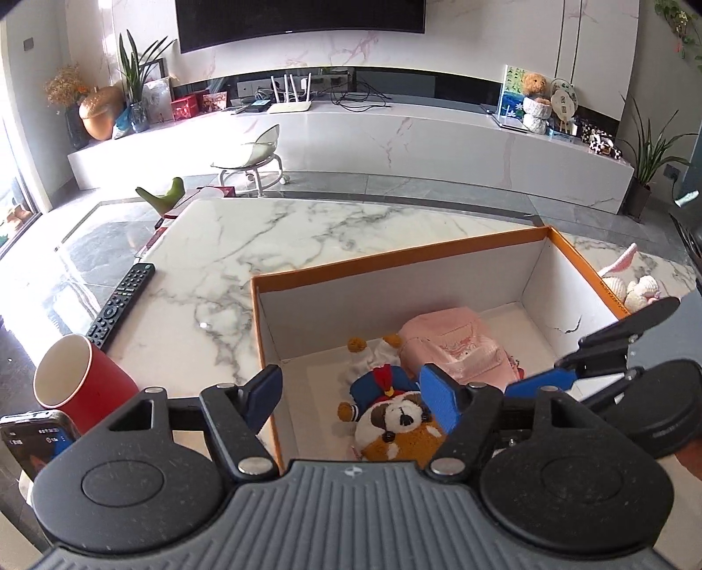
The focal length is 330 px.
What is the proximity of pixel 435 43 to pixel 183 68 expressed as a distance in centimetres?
133.6

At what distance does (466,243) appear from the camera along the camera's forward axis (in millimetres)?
269

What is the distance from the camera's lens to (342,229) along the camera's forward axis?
47.1 cm

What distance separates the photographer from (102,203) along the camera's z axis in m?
1.467

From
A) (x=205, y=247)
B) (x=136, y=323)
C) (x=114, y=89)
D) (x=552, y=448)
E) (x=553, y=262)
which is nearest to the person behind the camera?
(x=552, y=448)

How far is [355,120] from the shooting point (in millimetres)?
1279

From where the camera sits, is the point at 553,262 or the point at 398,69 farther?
the point at 398,69

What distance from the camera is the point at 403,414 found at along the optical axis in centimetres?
21.4

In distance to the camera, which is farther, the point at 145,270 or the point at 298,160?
the point at 298,160

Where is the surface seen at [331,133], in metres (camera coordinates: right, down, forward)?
(-0.092, -0.711, 1.338)

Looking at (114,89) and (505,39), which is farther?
(114,89)

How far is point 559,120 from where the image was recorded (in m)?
1.189

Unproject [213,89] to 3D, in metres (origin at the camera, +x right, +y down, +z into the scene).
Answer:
(-0.762, -1.121, 1.428)

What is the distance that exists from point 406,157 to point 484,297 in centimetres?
121.6

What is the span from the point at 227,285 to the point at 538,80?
158.4cm

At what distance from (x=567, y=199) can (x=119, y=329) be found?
1.800 metres

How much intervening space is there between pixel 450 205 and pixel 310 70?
3.166 ft

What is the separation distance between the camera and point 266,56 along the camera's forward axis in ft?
4.219

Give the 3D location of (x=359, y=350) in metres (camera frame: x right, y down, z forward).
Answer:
(0.007, 0.055, 0.311)

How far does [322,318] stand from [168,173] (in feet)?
5.724

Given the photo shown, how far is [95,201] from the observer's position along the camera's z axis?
4.907ft

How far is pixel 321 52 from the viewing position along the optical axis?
4.141ft

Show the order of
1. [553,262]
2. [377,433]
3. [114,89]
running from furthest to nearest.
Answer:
[114,89], [553,262], [377,433]
